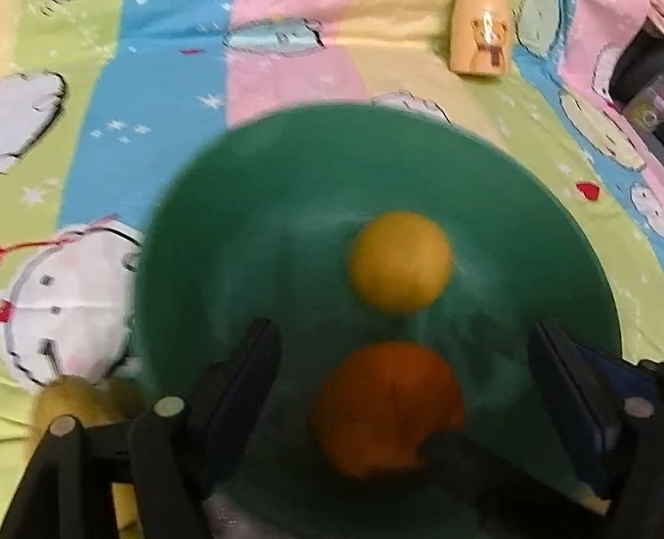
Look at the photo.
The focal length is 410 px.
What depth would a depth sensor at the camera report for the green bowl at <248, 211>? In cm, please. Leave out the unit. 20.5
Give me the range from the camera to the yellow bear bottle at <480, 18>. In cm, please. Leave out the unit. 33.7
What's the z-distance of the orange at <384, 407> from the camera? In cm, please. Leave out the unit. 14.6
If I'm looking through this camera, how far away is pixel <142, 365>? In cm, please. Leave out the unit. 11.7
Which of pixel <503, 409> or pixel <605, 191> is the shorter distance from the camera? pixel <503, 409>
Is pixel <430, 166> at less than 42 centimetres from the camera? Yes
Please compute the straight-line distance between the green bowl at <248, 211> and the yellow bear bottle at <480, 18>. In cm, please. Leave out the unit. 32.1
